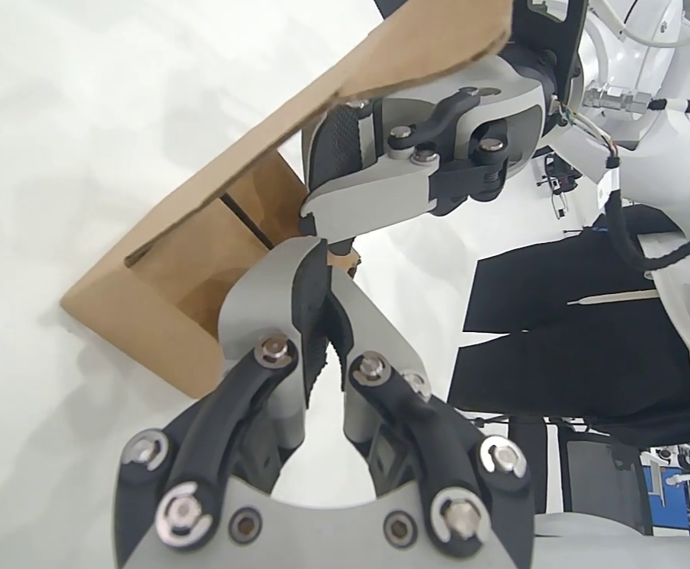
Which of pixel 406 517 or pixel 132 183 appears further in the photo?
pixel 132 183

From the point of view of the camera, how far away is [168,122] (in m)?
0.198

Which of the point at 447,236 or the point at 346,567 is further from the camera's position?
the point at 447,236

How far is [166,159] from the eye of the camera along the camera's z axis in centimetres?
19.5

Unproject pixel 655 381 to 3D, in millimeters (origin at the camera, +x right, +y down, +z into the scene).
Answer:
(511, 161, 607)

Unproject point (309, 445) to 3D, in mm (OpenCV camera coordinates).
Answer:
(-23, 105, 239)

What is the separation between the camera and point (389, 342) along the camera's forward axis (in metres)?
0.104

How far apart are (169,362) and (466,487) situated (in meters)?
0.138

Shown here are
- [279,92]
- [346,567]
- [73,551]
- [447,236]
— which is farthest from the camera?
[447,236]

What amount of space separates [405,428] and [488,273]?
2.647ft

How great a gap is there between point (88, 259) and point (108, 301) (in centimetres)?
3.6

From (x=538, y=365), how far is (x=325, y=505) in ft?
2.096

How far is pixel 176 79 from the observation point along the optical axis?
0.207 metres

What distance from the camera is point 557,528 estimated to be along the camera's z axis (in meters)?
0.359

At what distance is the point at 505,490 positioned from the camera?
2.70 inches

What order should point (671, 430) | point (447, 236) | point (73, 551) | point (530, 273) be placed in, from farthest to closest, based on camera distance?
1. point (530, 273)
2. point (671, 430)
3. point (447, 236)
4. point (73, 551)

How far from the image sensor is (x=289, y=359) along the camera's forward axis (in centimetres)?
9.0

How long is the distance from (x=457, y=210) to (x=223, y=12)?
38.5cm

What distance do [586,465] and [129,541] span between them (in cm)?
209.0

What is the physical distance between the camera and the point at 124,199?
173mm

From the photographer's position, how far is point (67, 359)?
14.3 cm

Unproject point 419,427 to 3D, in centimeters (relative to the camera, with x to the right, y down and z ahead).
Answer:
(1.6, 3.0, 7.8)

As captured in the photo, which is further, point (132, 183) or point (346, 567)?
point (132, 183)
